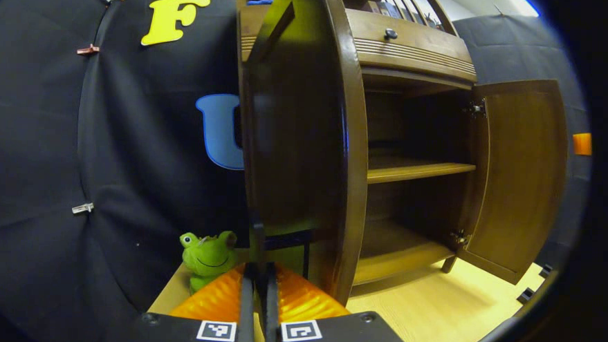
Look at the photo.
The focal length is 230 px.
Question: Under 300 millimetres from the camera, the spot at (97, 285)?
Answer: No.

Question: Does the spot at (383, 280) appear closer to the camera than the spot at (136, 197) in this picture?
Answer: Yes.

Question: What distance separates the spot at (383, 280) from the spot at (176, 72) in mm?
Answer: 1082 millimetres.

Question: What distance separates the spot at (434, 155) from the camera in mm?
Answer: 642 millimetres.

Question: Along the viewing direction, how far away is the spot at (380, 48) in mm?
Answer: 355 millimetres.

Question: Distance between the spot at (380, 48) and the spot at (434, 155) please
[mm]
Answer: 450 millimetres.

